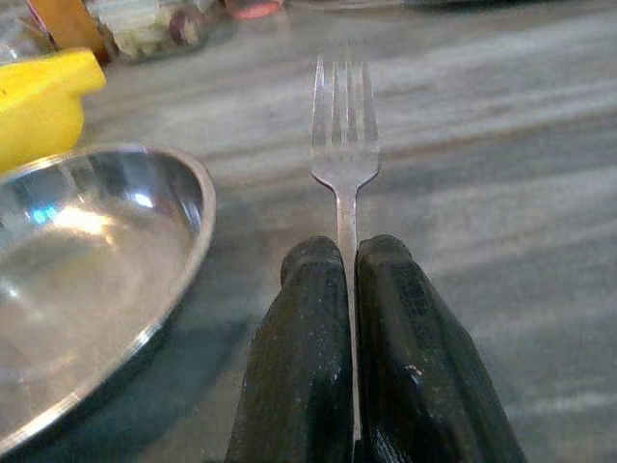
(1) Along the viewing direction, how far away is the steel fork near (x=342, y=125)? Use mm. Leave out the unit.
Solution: 153
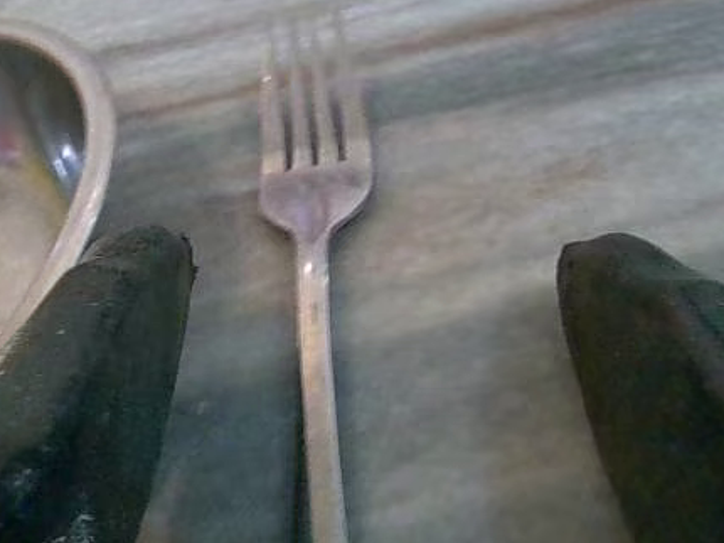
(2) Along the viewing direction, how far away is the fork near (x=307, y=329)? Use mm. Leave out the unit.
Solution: 105
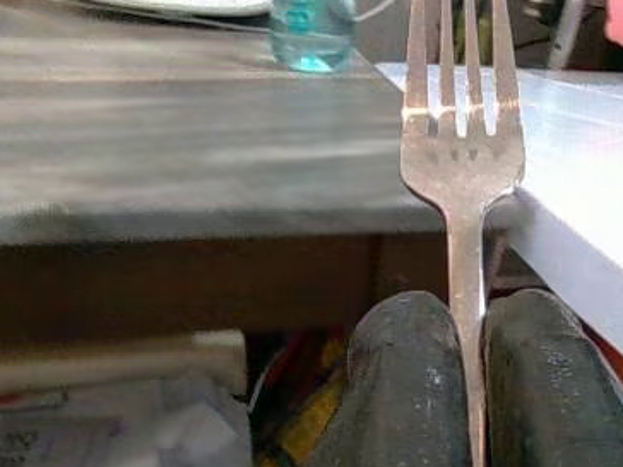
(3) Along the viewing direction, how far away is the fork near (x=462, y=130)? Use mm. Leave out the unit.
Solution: 131
